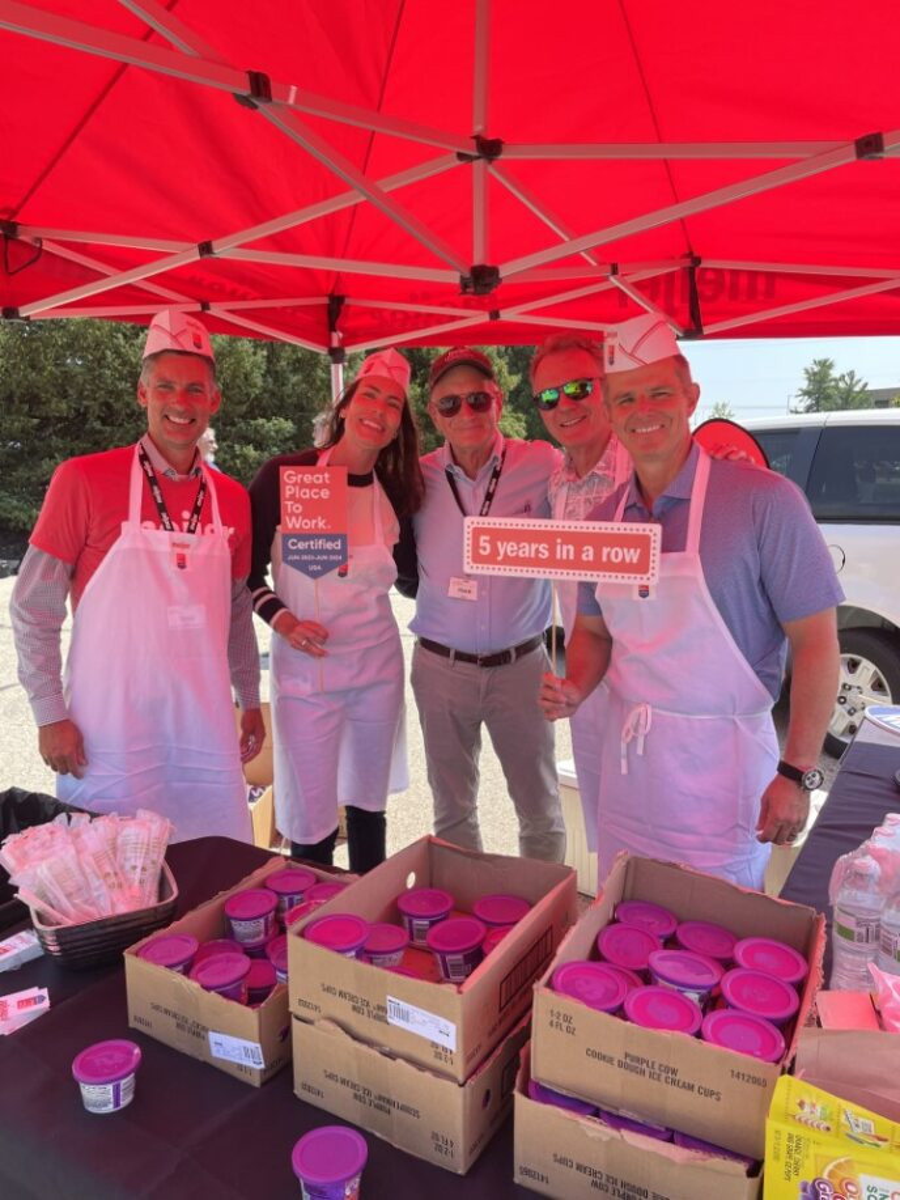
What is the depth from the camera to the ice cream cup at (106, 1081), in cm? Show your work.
Edges: (106, 1040), (106, 1114)
True size parallel to the image plane ~ 9.5 cm
Size in pixels = 1114 - 1040 = 74 px
Focal length ~ 770 px
Distance from the camera = focal length * true size / size in pixels = 770 * 9.5 / 74 = 98.9 cm
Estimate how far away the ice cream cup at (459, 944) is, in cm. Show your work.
Edges: (457, 913), (457, 984)
True size parallel to the image plane ~ 10.2 cm
Size in pixels = 984 - 913 = 71 px
Distance from the camera = focal length * true size / size in pixels = 770 * 10.2 / 71 = 110.6 cm
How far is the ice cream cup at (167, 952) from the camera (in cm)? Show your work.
Edges: (140, 944), (195, 958)
True size parallel to the image plane ~ 8.4 cm
Size in pixels = sqrt((195 - 140)**2 + (958 - 944)**2) = 57 px
Distance from the camera = focal length * true size / size in pixels = 770 * 8.4 / 57 = 113.5 cm
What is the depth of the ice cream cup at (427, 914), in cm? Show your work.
Edges: (396, 907), (453, 907)
True size parallel to the image plane ~ 8.8 cm
Size in pixels = 453 - 396 = 57 px
Distance from the camera = focal length * true size / size in pixels = 770 * 8.8 / 57 = 118.9 cm
